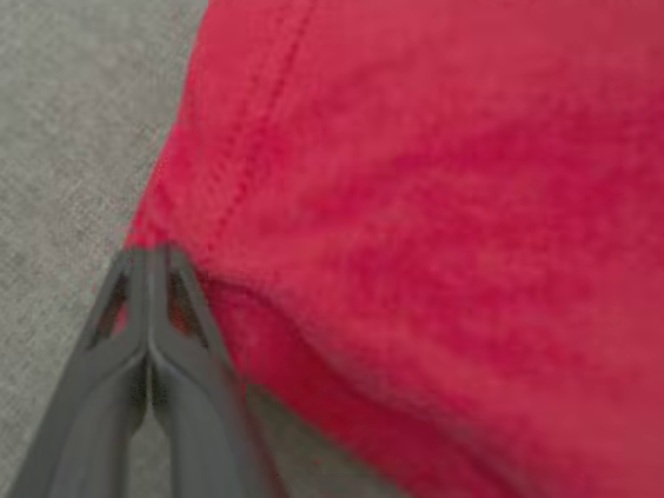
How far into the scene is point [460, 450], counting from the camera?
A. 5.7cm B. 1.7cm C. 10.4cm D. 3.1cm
C. 10.4cm

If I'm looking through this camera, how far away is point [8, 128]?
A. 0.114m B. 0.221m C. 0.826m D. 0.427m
A. 0.114m

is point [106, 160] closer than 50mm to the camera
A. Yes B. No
B. No

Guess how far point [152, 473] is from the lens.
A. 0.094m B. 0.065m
A. 0.094m

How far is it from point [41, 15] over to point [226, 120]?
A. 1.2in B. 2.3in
B. 2.3in

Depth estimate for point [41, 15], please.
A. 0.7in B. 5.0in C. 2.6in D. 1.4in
B. 5.0in

